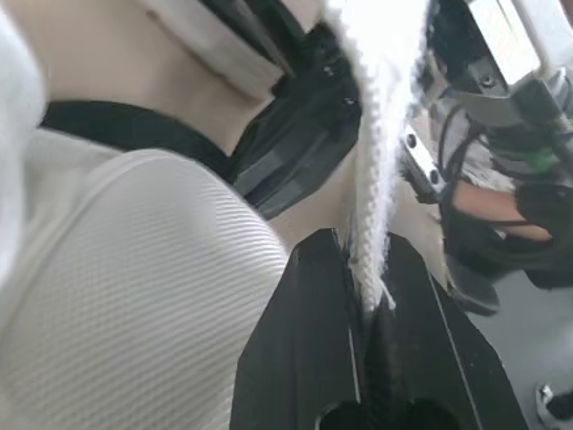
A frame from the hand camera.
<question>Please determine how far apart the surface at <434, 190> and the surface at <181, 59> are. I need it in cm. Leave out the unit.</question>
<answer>13.7</answer>
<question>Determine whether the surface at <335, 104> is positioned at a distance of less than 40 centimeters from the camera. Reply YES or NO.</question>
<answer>YES</answer>
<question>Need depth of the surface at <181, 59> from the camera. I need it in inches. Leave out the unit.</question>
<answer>10.0</answer>
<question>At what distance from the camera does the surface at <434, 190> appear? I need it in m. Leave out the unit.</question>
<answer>0.230</answer>
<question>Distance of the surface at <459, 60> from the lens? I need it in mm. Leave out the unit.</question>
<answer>179</answer>
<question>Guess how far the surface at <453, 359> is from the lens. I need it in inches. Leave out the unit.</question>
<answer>2.4</answer>
